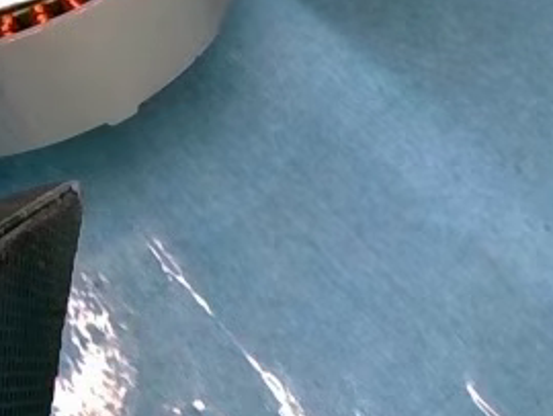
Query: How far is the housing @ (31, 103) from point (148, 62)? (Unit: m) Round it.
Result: Roughly 0.02 m in a straight line.
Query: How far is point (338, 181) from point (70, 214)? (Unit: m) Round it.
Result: Roughly 0.07 m in a straight line.
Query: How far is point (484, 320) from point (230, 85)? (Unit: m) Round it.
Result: Roughly 0.07 m in a straight line.
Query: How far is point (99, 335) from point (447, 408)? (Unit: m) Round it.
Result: Roughly 0.06 m in a straight line.
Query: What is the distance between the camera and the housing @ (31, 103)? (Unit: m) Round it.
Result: Roughly 0.13 m from the viewpoint.
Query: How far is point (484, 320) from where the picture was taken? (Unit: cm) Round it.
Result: Estimated at 14 cm.
